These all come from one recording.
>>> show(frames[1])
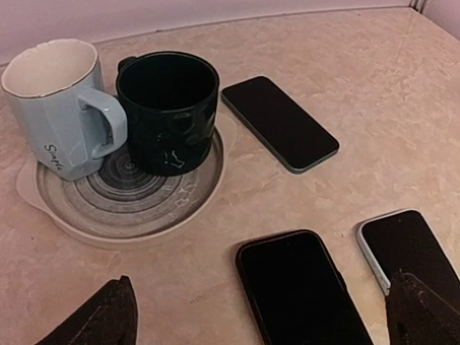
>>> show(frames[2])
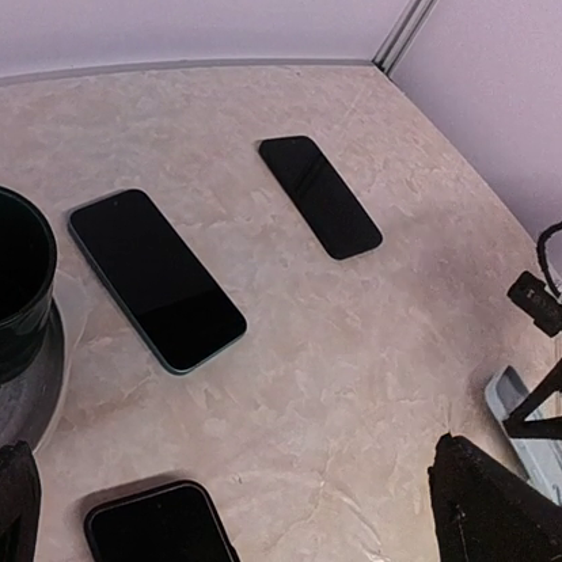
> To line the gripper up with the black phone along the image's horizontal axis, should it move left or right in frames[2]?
left
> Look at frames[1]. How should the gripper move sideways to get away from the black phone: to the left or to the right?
left
